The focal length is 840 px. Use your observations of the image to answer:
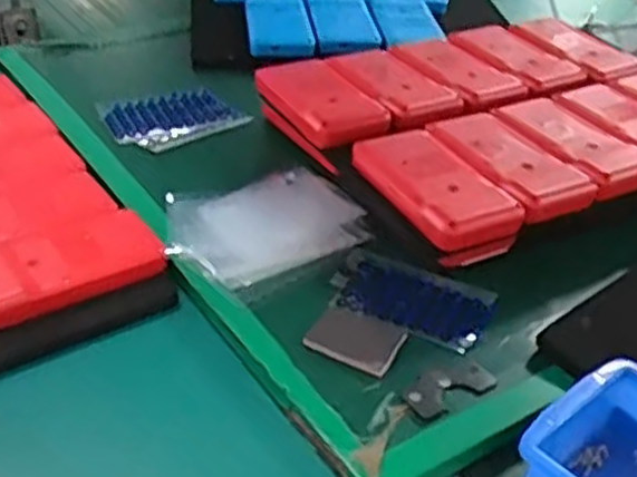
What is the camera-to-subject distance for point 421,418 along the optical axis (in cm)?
45.5

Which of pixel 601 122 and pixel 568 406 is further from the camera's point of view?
pixel 601 122

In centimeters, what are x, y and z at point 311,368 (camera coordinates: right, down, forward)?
(-0.4, 7.4, 48.0)

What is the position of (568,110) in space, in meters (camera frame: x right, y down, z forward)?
(0.194, -0.099, 0.658)

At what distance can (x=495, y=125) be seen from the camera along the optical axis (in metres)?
0.62

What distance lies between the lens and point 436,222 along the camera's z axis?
1.686ft

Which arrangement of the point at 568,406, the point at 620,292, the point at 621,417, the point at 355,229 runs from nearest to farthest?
1. the point at 568,406
2. the point at 621,417
3. the point at 620,292
4. the point at 355,229

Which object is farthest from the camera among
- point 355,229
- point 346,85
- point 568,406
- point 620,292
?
point 346,85

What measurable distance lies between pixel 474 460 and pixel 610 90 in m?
0.38

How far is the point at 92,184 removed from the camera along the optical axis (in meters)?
0.61

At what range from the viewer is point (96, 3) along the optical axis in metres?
1.02

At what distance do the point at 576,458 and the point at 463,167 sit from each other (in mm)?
205

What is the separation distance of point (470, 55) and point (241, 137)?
0.21 m

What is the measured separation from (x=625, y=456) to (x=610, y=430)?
0.02 m

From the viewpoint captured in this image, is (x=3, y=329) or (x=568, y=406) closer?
(x=568, y=406)

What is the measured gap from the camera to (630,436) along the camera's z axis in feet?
1.54

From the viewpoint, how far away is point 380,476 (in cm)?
41.9

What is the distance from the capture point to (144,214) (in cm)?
64.1

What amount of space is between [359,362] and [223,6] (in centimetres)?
55.6

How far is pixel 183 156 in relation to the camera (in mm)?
674

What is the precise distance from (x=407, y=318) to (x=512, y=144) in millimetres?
162

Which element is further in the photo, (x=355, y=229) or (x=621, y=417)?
(x=355, y=229)

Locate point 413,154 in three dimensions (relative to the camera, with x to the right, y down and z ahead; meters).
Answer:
(0.066, -0.058, 0.584)
